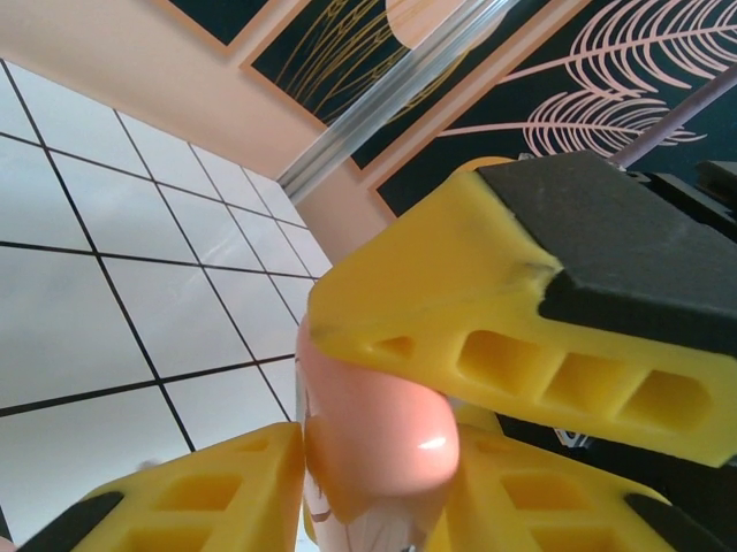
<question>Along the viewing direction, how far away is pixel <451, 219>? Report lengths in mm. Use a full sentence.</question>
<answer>From where the picture was taken, pixel <451, 219> is about 73 millimetres away.</answer>
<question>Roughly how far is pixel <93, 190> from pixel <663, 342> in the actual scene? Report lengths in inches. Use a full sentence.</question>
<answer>The real-world distance between pixel <93, 190> and pixel <663, 342> is approximately 15.2 inches.</answer>
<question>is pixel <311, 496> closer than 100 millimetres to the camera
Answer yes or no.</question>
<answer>Yes.</answer>
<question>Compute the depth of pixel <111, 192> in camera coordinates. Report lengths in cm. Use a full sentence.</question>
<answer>From where the picture was taken, pixel <111, 192> is about 35.9 centimetres away.</answer>
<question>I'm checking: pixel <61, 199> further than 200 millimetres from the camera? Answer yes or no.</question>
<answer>Yes.</answer>
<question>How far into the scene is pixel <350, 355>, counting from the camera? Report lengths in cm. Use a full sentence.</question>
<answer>Relative to the camera, pixel <350, 355> sits at a depth of 7.0 centimetres.</answer>
